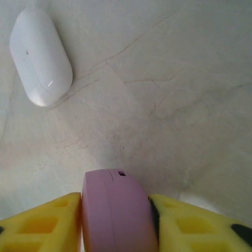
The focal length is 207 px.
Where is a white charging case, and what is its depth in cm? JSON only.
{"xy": [41, 54], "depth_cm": 12.4}
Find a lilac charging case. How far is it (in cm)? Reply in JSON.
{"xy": [118, 210], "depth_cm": 7.4}
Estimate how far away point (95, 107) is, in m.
0.13
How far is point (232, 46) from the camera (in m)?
0.07
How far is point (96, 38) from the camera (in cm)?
11.8
